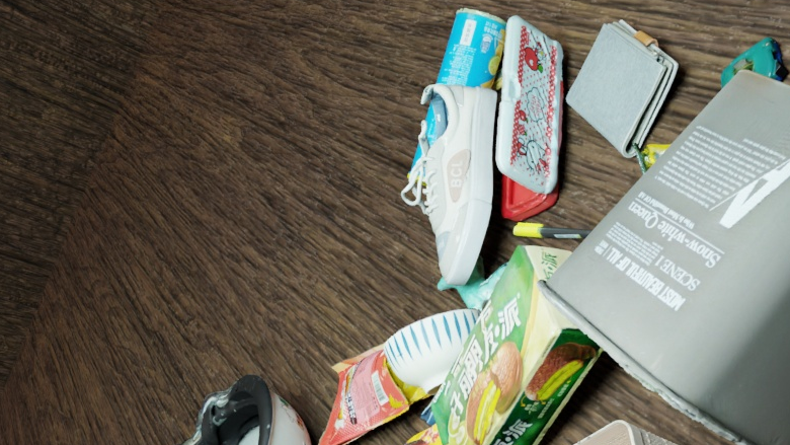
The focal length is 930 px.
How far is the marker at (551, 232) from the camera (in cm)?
98.9
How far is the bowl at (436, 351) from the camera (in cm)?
101.1
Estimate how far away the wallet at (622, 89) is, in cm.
95.4
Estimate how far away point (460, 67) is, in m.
1.103
